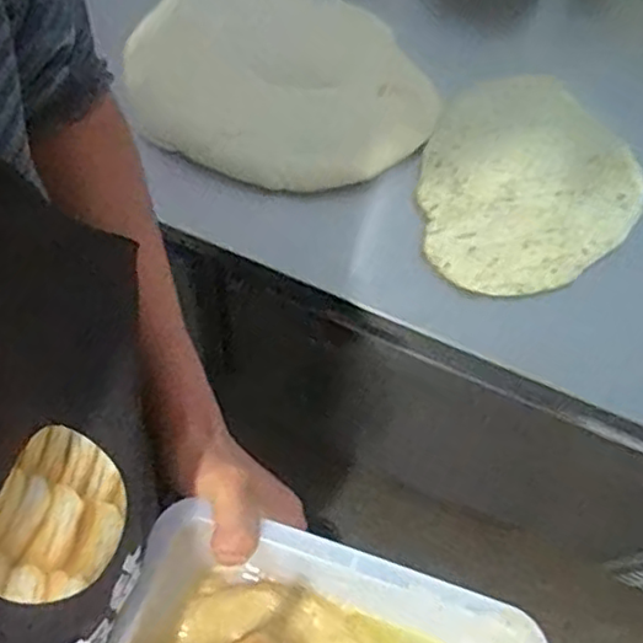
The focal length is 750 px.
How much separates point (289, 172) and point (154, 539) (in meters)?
0.56

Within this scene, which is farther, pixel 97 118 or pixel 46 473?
pixel 97 118

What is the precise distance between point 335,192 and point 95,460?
1.914ft

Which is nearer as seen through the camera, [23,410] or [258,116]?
[23,410]

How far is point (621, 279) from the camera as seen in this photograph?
894mm

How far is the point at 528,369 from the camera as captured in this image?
819mm

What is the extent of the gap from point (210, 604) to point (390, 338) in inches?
17.95

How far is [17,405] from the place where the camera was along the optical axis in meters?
0.31

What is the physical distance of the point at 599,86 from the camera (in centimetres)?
106.5

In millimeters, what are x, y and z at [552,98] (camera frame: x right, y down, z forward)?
(275, -265, 922)

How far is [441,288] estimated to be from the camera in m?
0.85

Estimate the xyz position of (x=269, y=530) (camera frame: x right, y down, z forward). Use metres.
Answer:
(-0.030, 0.123, 0.434)

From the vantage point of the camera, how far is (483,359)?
824mm

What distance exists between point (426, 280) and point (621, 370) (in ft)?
0.76

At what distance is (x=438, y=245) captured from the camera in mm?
849

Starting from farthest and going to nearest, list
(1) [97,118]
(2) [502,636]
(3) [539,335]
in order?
(3) [539,335]
(1) [97,118]
(2) [502,636]

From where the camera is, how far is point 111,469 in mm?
363

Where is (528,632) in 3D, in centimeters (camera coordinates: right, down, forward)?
(11.4, 17.2, 41.2)

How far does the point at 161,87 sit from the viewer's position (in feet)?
2.89

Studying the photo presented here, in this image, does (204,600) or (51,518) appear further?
(204,600)

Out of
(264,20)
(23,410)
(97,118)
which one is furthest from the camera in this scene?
(264,20)

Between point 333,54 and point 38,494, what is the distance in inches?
28.29

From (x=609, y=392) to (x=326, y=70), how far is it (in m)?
0.49
